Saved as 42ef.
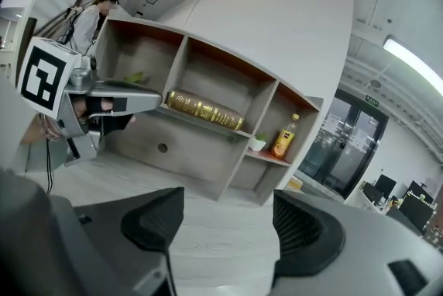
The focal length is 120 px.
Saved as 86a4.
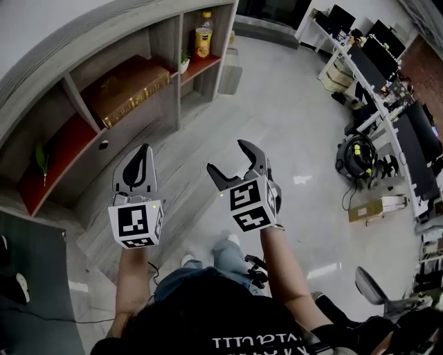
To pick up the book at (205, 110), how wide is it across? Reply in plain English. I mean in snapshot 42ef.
The estimated width of the book at (205, 110) is 5.4 cm.

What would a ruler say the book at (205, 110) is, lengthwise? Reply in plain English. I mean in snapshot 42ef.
The length of the book at (205, 110) is about 22.7 cm.

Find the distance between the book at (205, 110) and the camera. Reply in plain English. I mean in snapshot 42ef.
The camera is separated from the book at (205, 110) by 31.3 cm.

